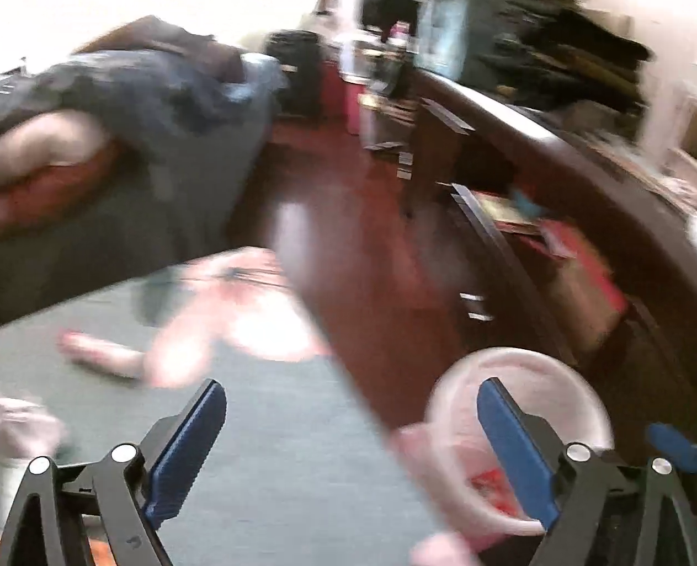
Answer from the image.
The distance from the grey-green tablecloth at column 255, row 489 to the surface at column 232, row 272 is 0.206 metres.
The surface at column 328, row 400 has a depth from the camera of 0.225 metres.
The surface at column 197, row 242 is more remote from the camera than the grey-green tablecloth at column 255, row 489 by 0.582 metres.
